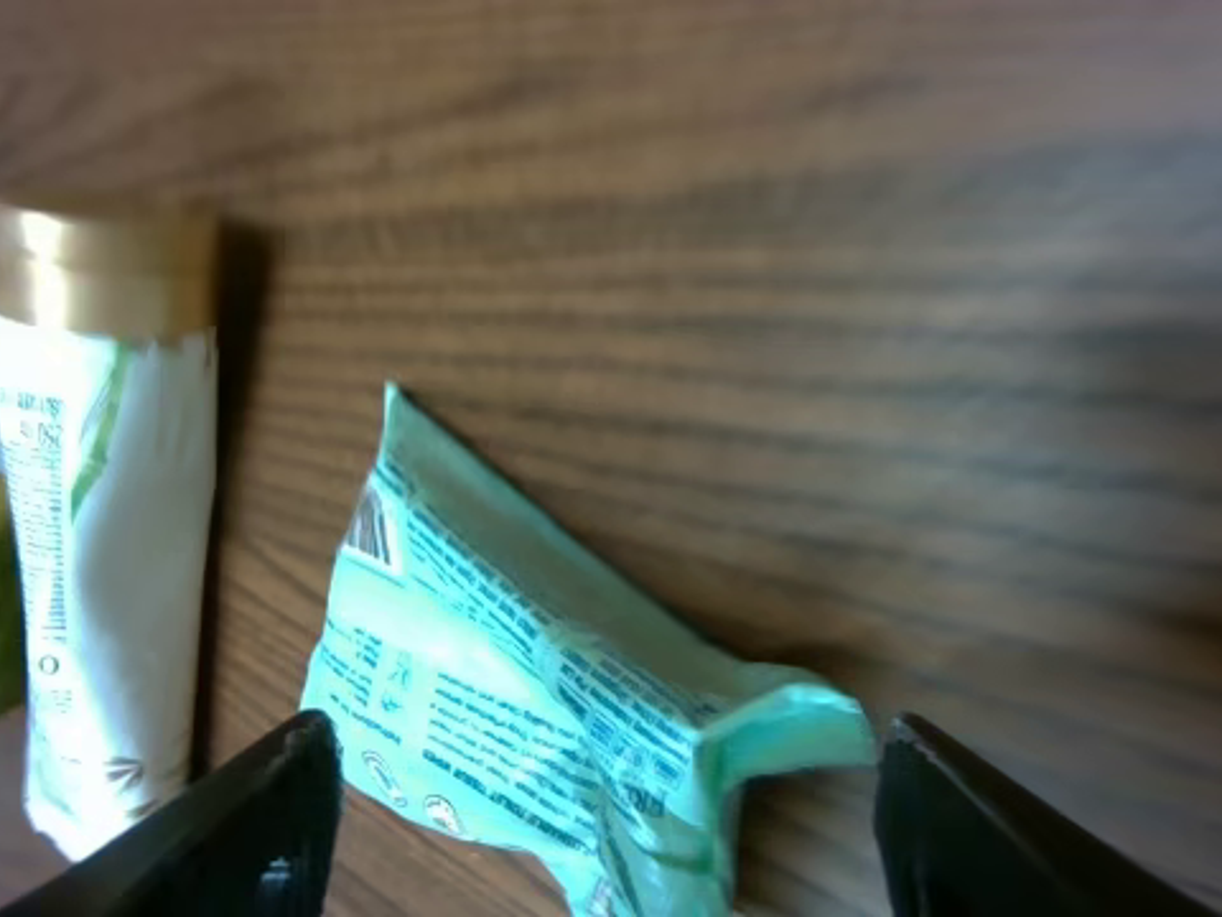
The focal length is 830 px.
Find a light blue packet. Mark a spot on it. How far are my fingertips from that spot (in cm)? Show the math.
Where the fingertips would meet: at (601, 758), depth ≈ 9.5 cm
Light blue packet: at (556, 729), depth ≈ 13.8 cm
Forward = object depth − fingertip depth = 13.8 − 9.5 = 4.3 cm
Right of the fingertips ≈ -0.8 cm
Down from the fingertips ≈ 1.1 cm
Total distance = √(forward² + right² + down²) = √(4.3² + (-0.8)² + 1.1²) = 4.5 cm
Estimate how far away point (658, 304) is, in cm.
15.1
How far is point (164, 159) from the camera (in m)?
0.238
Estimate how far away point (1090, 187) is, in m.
0.113
